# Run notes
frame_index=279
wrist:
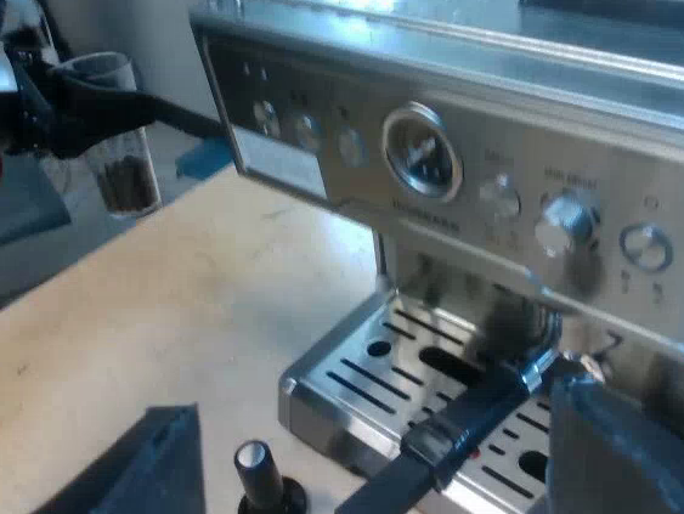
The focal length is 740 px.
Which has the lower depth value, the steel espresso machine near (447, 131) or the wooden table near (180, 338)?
steel espresso machine

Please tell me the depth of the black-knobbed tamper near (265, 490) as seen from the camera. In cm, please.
49.2

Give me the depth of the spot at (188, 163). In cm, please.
257.7

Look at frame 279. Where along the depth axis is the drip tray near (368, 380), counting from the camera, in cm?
53.5

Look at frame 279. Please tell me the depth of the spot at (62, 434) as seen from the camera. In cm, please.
62.5

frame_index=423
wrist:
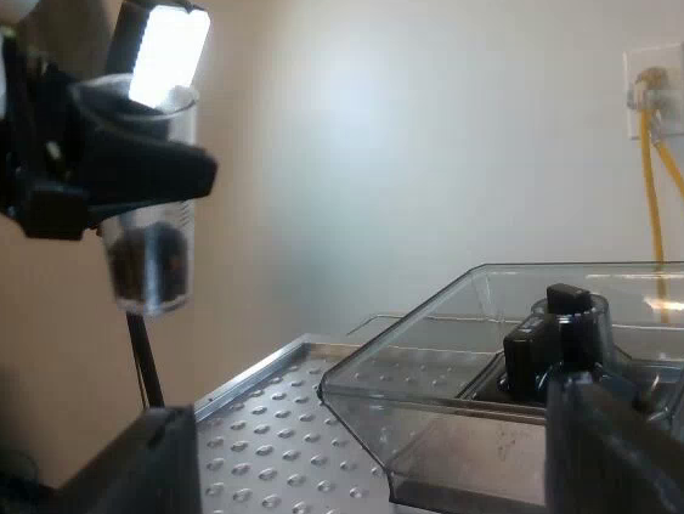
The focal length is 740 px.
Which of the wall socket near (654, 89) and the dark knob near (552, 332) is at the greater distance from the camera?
wall socket

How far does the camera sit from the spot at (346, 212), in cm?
134.9

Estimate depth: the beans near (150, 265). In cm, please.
38.2

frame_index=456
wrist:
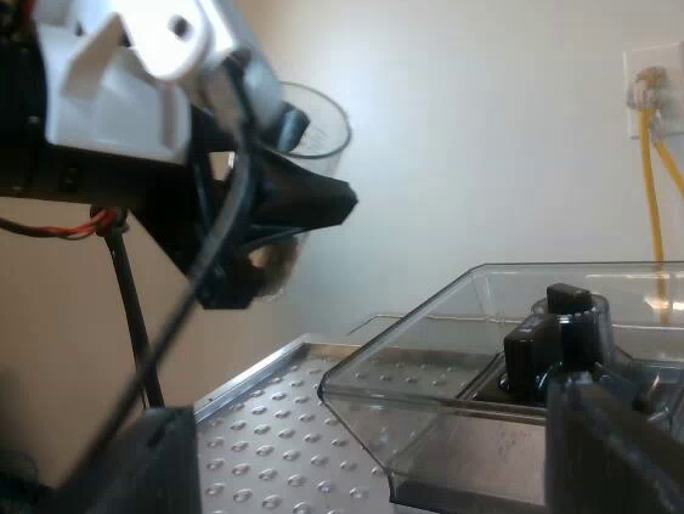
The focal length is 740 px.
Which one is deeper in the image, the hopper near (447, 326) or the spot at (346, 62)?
spot at (346, 62)

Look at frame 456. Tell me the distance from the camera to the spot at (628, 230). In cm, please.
106.4

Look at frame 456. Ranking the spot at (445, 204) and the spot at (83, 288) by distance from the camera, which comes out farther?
spot at (83, 288)

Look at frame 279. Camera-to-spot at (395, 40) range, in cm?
31.3

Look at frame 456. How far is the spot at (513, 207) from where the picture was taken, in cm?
115.8

